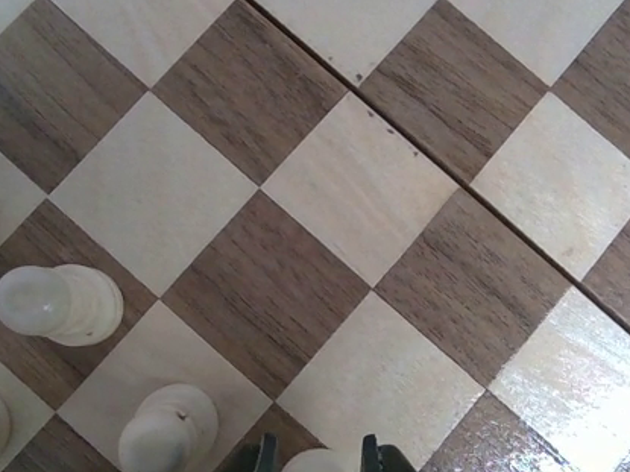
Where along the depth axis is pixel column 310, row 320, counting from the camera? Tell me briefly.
118 millimetres, roughly.
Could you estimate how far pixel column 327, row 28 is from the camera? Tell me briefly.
Estimated at 128 millimetres.
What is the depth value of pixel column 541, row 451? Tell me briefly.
Close to 116 millimetres.
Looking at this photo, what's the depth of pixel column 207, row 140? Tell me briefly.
Estimated at 122 millimetres.
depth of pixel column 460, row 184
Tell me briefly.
Roughly 124 millimetres.
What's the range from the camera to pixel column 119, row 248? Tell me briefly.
Roughly 118 millimetres from the viewpoint.
